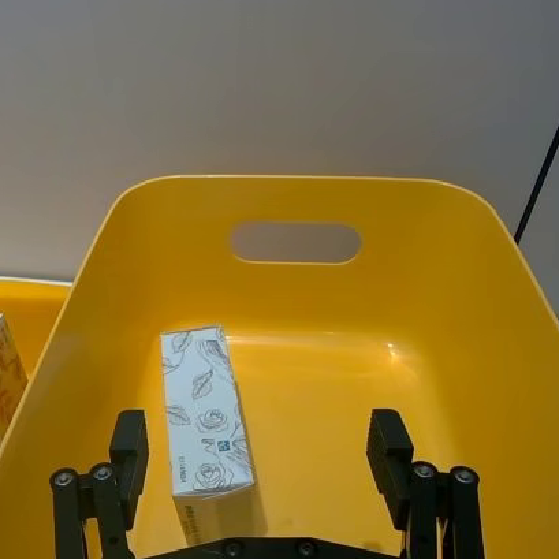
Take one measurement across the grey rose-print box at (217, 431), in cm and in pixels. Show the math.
True size ≈ 3.4 cm
Endpoints: (170, 438), (244, 428)
Size in pixels = √((244 - 170)² + (438 - 428)²) = 75 px
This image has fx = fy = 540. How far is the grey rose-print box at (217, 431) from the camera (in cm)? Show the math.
Distance from the camera = focal length · true size / size in pixels = 540 · 3.4 / 75 = 24.5 cm
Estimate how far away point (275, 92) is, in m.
0.30
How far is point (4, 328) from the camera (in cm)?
25.5
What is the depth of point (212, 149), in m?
0.34
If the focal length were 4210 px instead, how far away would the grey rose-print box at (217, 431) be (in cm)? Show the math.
Distance from the camera = focal length · true size / size in pixels = 4210 · 3.4 / 75 = 190.9 cm
